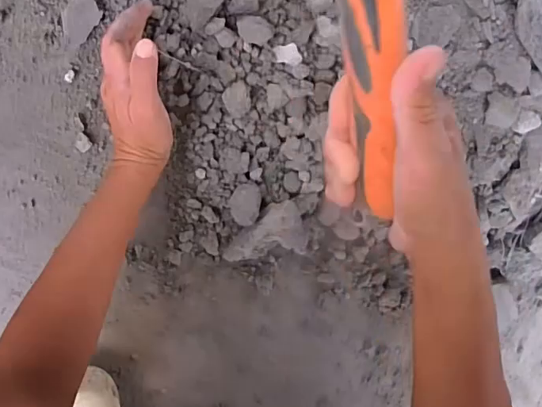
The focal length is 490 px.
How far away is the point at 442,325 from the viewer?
0.251 metres

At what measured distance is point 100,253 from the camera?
34.1 cm

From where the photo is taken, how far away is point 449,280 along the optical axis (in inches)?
9.32

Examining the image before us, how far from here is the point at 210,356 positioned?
479 mm

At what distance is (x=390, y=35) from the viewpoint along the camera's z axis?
19.1cm

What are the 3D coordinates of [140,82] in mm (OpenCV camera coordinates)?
(-99, -87, 347)

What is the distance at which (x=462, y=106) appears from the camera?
48.3cm

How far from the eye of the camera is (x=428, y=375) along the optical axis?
27.0 centimetres

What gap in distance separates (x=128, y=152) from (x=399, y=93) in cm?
24.9

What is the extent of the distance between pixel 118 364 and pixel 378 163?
1.099 feet

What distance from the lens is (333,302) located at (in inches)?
21.24

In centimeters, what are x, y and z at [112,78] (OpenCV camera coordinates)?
(-12.5, -9.2, 35.5)

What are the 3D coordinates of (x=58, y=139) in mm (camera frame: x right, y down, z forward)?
(-191, -51, 403)

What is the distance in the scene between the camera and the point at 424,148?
0.649 ft
